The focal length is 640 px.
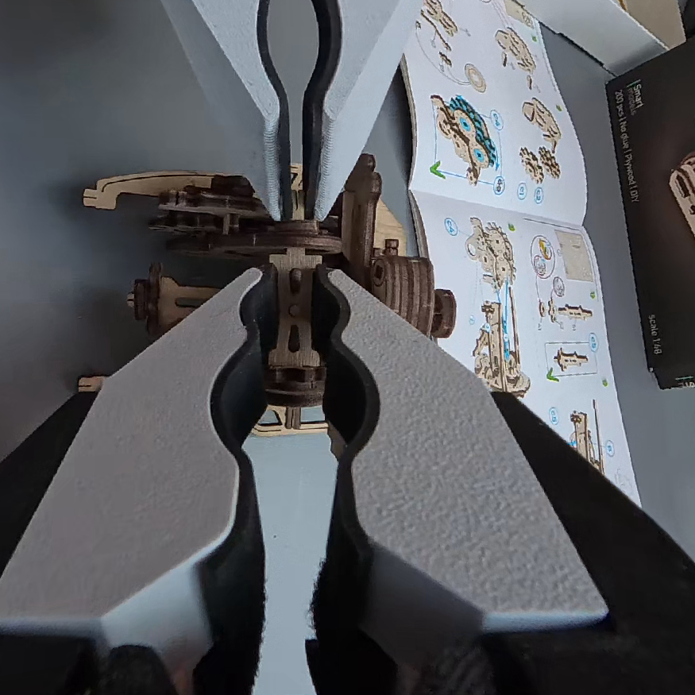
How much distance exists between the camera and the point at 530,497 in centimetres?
8.0

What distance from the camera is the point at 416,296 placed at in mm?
146

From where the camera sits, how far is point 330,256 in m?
0.148

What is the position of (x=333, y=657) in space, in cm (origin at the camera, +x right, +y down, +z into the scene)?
(-0.5, 8.8, 19.0)

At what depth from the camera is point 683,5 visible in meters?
0.563

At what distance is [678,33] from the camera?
0.438 m

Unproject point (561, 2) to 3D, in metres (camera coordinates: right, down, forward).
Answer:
(0.117, -0.194, 0.355)

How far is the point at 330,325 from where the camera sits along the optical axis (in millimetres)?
117

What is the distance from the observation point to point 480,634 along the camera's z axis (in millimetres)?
66

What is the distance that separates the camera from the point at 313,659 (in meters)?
0.191

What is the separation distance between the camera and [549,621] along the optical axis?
0.221ft
